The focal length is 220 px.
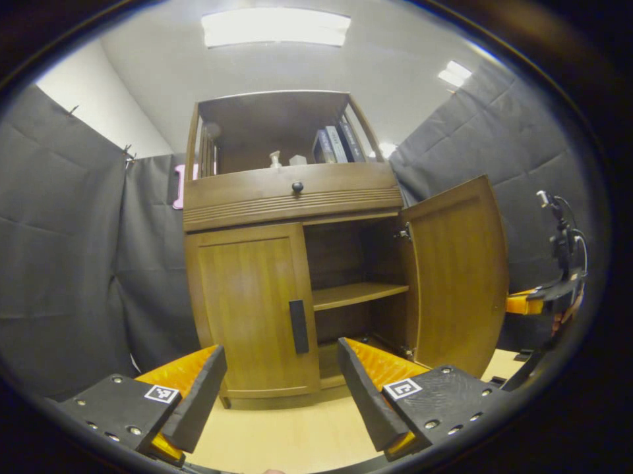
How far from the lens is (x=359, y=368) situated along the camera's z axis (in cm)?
9.1

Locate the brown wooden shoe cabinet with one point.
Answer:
[291,195]

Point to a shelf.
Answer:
(359, 294)

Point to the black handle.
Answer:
(298, 327)

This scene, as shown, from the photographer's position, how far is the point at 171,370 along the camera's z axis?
7.0 cm

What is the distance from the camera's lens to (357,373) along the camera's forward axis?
3.45 inches

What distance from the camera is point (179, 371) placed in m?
0.072

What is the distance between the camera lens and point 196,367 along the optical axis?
0.083 metres
